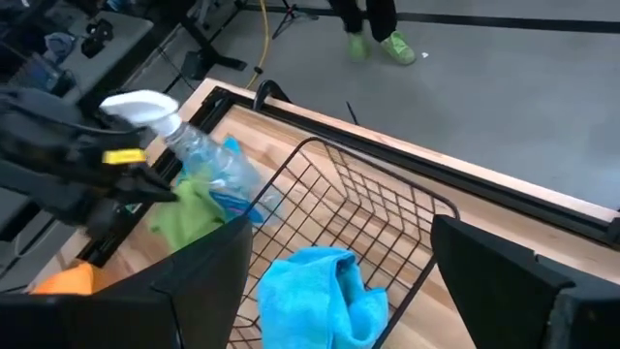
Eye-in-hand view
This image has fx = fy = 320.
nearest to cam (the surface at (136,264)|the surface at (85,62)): the surface at (136,264)
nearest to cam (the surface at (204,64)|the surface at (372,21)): the surface at (372,21)
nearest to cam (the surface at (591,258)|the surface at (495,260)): the surface at (495,260)
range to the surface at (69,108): 0.353 meters
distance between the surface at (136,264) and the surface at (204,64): 2.570 meters
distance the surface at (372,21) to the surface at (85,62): 1.425 meters
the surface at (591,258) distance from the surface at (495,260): 0.364 meters
